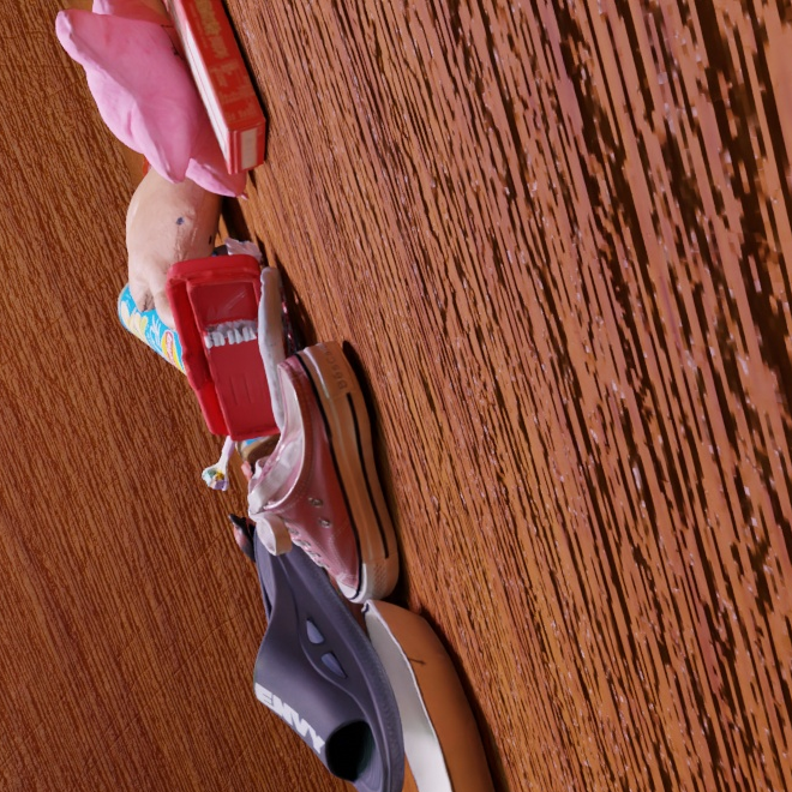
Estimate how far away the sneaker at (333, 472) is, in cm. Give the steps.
Edge pixels: (303, 348), (361, 603)
True size parallel to the image plane ~ 17.5 cm
Size in the image = sqrt((361 - 303)**2 + (603 - 348)**2) = 262 px
Focal length ~ 1100 px
Distance from the camera = focal length * true size / size in the image = 1100 * 17.5 / 262 = 73.5 cm
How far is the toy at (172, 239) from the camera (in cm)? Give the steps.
Edge pixels: (201, 187), (138, 308)
True size parallel to the image plane ~ 12.1 cm
Size in the image = sqrt((201 - 138)**2 + (308 - 187)**2) = 136 px
Distance from the camera = focal length * true size / size in the image = 1100 * 12.1 / 136 = 97.9 cm
